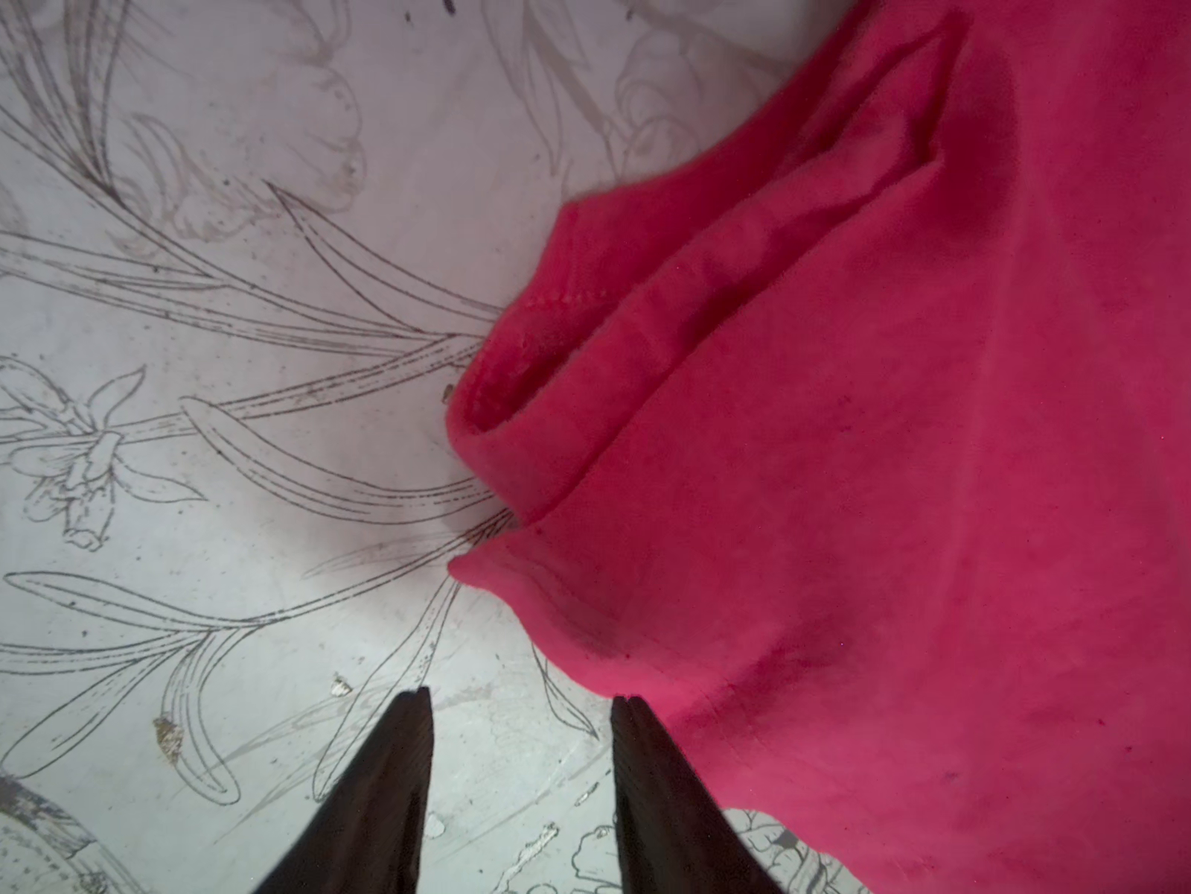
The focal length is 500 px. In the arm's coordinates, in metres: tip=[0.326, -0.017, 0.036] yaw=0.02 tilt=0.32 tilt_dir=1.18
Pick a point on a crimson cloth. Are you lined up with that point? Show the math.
Crimson cloth: pixel (856, 407)
Where the gripper would land: (511, 638)
Error right in the picture ≈ 0.062 m
Error up in the picture ≈ 0.055 m
Picture right, in the arm's axes = (cos(yaw), sin(yaw)) = (cos(0.02), sin(0.02)) = (1.000, 0.020)
Picture up, in the arm's axes = (-sin(yaw), cos(yaw)) = (-0.020, 1.000)
Move = error right · picture right + error up · picture up = 0.062 · (1.000, 0.020) + 0.055 · (-0.020, 1.000) = (0.061, 0.056) m
New position = tip + move = (0.326, -0.017) + (0.061, 0.056) = (0.387, 0.039) m
Distance to move = √(0.061² + 0.056²) = 0.083 m
Lined up (within 0.02 m)? 0.083 ≥ 0.02, so no
